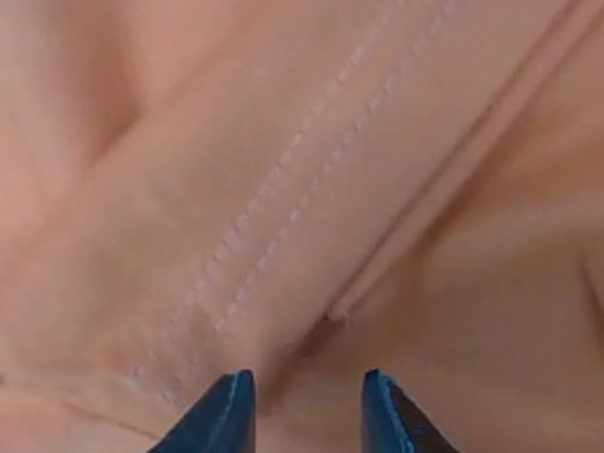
Prompt: Which is nearer to the camera, would you say: the surface at (321,344) or the surface at (479,5)?
Options: the surface at (479,5) | the surface at (321,344)
Response: the surface at (479,5)

Prompt: Depth reading at the surface at (286,96)?
Options: 223 millimeters | 151 millimeters
Response: 151 millimeters

Prompt: Give me the depth of the surface at (416,303).
Options: 90 millimeters | 158 millimeters | 278 millimeters
Response: 158 millimeters

Prompt: Report the depth value at the surface at (526,268).
Options: 71 millimeters | 320 millimeters | 151 millimeters | 677 millimeters
Response: 151 millimeters

Prompt: Depth to the surface at (567,77), please.
Options: 42 millimeters | 78 millimeters | 143 millimeters
Response: 143 millimeters

Prompt: From the camera, how far is the surface at (405,372)?
Options: 162 millimeters | 82 millimeters | 322 millimeters
Response: 162 millimeters

